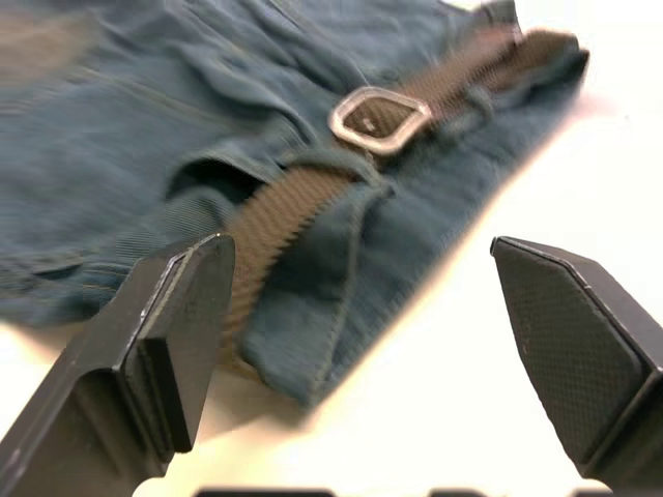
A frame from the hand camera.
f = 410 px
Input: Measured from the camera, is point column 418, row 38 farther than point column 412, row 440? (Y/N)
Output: Y
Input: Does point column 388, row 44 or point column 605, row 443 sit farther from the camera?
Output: Point column 388, row 44, it's more distant.
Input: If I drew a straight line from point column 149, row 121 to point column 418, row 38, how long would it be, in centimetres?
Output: ~24.4 centimetres
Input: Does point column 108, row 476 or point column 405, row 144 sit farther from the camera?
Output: Point column 405, row 144 is the farther one.
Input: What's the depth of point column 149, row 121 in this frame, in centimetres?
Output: It's roughly 26.6 centimetres from the lens.
